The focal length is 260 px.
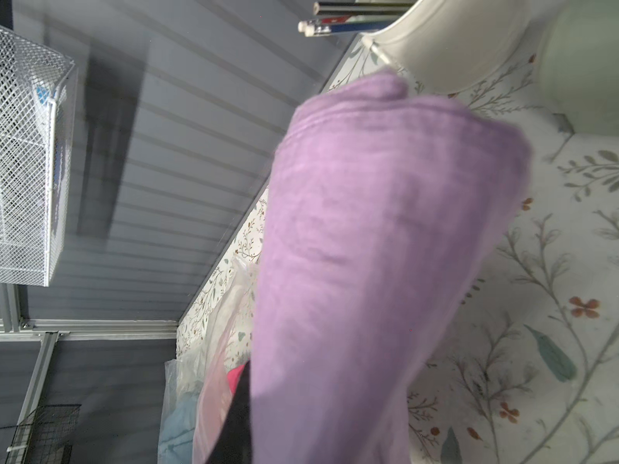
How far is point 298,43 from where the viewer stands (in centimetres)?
40.9

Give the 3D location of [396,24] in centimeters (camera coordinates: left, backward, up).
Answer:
(-6.5, -20.8, 14.8)

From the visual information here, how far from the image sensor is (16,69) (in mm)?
260

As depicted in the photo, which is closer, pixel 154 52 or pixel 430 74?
pixel 430 74

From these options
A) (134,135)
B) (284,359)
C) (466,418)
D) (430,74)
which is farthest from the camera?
(134,135)

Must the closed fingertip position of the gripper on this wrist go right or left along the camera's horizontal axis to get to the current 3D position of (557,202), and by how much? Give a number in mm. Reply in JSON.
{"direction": "right", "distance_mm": 192}

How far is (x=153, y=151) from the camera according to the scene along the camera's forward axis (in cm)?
44.5

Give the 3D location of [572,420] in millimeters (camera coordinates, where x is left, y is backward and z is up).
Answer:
(-167, -197, -114)

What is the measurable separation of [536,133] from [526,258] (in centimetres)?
9.4

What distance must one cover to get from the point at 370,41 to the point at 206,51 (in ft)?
0.863

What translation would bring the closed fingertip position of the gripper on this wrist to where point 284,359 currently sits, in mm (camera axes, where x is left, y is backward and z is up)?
(-5, 18, 14)

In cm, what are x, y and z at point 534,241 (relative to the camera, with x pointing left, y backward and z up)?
(-16.8, -22.4, -0.7)

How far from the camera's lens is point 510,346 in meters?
0.224

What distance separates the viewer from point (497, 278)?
0.236m

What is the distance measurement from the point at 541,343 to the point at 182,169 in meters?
0.542

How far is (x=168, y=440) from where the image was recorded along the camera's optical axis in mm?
560

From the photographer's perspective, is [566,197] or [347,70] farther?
[347,70]

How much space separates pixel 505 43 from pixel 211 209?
1.774ft

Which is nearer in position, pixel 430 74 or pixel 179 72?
pixel 430 74

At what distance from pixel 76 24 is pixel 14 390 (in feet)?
2.785

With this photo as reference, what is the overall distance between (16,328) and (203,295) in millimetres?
528

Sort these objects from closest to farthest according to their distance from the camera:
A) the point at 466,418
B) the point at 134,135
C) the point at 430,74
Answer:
1. the point at 466,418
2. the point at 430,74
3. the point at 134,135

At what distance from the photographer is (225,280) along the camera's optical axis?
62.8 centimetres

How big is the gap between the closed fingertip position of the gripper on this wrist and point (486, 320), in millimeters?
211

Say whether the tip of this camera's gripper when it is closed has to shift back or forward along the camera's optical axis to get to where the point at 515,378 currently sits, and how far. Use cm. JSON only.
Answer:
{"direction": "forward", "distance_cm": 12.4}

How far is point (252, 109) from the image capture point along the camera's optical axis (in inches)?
17.97

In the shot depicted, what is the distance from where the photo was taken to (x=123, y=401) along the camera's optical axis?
2.371ft
